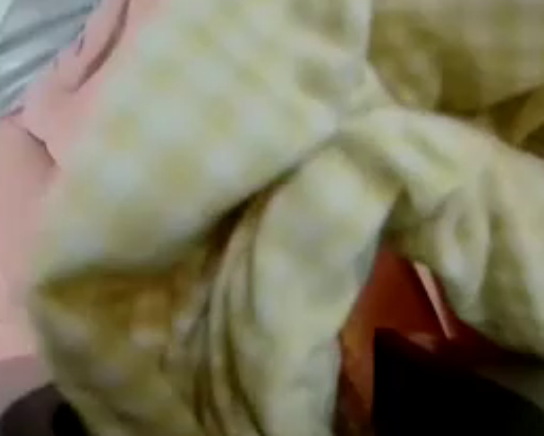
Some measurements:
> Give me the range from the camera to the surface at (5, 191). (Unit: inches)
About 15 inches.
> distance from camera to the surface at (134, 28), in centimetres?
About 31 centimetres.
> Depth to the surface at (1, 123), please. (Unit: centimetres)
About 43 centimetres.
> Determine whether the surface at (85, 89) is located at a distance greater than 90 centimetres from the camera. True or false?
False.
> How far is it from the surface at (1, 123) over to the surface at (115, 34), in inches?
About 12 inches.
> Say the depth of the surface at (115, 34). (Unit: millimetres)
About 319 millimetres.
